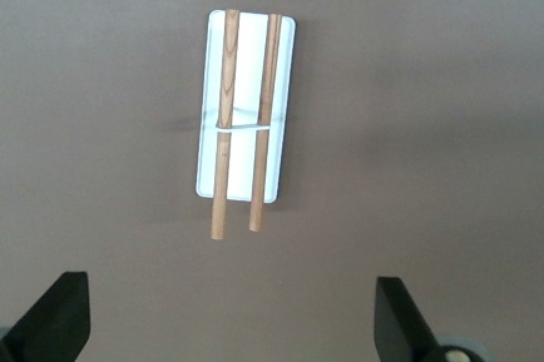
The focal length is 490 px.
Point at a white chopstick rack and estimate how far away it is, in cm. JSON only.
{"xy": [250, 45], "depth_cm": 59.4}
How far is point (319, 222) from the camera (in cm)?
65.3
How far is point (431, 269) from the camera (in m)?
0.66
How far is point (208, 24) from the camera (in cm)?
60.2
